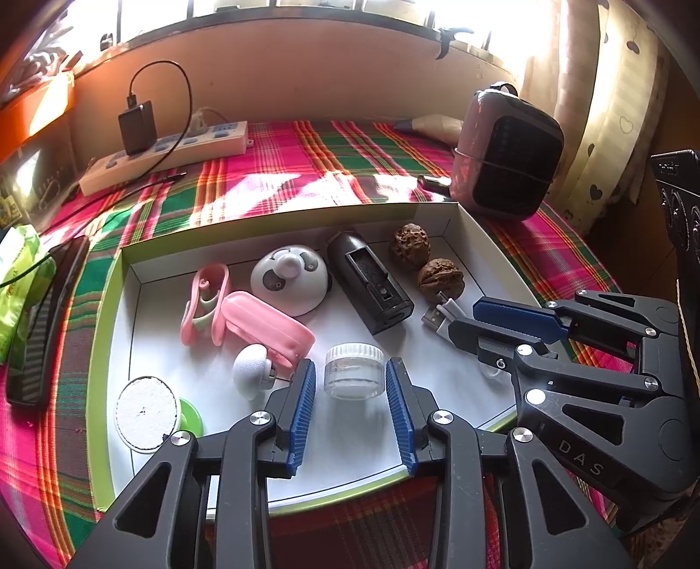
What's the depth to the spot at pixel (475, 199)? Tell me briefly.
Answer:
About 227 millimeters.
What's the range from the camera to the spot at pixel (137, 368)? Tell me briefly.
Answer:
112 millimeters or so.
Is the spot at pixel (414, 319) less than 90 millimeters out from the lens? (Y/N)
Answer:
N
Could you estimate how far the spot at pixel (416, 146) is from the camera? Tell me briefly.
Answer:
Depth: 361 millimeters.
